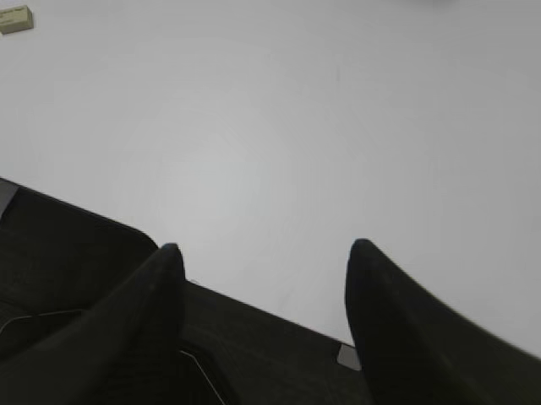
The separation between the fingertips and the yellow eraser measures 0.423 meters.
